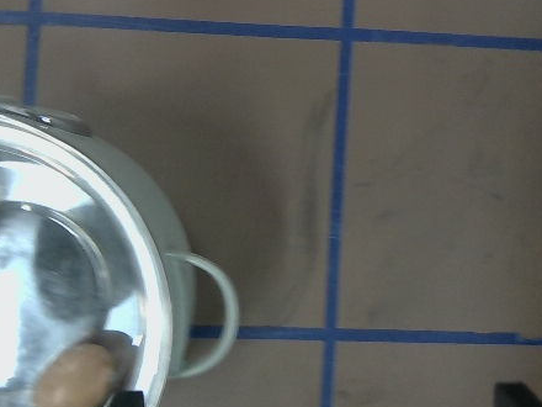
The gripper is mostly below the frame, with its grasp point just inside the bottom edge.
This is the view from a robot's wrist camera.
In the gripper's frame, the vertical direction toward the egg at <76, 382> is down.
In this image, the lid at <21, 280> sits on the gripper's left.
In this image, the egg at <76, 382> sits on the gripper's left.
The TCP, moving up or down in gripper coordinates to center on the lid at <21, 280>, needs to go 2 centimetres down.
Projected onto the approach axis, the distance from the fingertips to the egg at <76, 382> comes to 17 centimetres.
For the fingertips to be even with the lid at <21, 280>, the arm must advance 21 centimetres.
